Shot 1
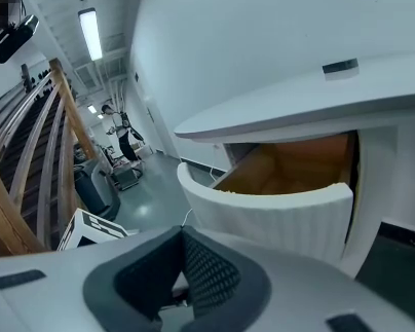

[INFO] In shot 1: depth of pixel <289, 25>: 47 centimetres
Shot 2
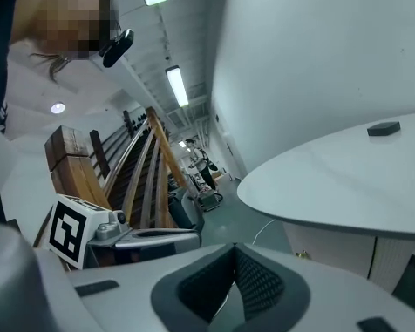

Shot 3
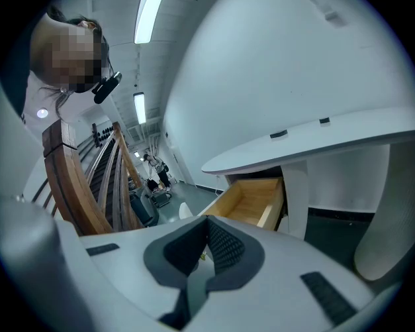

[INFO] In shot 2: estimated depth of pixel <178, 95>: 236 centimetres
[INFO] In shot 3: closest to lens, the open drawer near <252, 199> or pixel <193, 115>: the open drawer near <252, 199>
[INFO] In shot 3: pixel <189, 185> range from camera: 331 centimetres
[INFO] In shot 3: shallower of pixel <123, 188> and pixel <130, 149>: pixel <123, 188>
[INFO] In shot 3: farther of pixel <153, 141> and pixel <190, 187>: pixel <153, 141>
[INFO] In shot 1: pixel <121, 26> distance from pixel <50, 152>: 248 centimetres
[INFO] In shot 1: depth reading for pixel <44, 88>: 318 centimetres
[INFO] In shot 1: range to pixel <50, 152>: 73 centimetres
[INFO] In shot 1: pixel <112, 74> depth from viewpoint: 292 centimetres
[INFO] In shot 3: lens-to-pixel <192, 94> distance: 121 centimetres
